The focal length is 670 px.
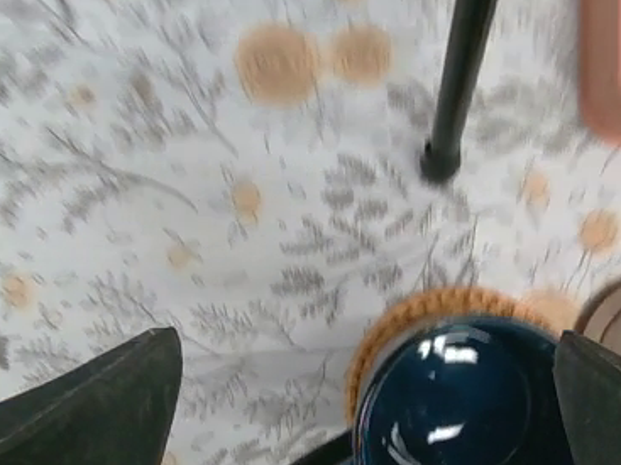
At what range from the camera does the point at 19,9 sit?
1.104 ft

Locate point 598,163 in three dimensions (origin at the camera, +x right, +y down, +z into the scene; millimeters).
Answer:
(140, -34, 314)

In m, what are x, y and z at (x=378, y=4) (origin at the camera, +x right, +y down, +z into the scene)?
(0.033, -0.111, 0.326)

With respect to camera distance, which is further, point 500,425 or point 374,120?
point 374,120

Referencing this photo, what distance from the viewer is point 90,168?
0.328 m

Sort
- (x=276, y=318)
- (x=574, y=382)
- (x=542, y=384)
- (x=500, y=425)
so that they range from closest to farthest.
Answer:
1. (x=574, y=382)
2. (x=542, y=384)
3. (x=500, y=425)
4. (x=276, y=318)

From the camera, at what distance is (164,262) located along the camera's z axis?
32.2cm

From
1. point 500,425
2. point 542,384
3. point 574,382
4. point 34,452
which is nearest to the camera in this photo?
point 34,452

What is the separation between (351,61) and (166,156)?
3.91 inches

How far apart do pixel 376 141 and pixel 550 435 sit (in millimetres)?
156

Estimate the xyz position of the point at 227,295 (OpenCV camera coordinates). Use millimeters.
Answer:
(-39, 30, 319)

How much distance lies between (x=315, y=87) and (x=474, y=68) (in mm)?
110

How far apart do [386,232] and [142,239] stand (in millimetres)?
116

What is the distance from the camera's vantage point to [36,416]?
9.6 cm

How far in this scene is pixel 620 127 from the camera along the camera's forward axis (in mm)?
300

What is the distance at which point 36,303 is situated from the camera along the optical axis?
12.78 inches

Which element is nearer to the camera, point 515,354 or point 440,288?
point 515,354

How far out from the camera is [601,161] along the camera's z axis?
31.4 centimetres

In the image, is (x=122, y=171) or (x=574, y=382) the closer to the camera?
(x=574, y=382)

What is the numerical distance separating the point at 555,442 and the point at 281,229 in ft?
0.510

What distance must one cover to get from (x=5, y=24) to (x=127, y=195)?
10.1 cm

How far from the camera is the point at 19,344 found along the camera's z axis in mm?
324

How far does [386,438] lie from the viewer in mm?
292
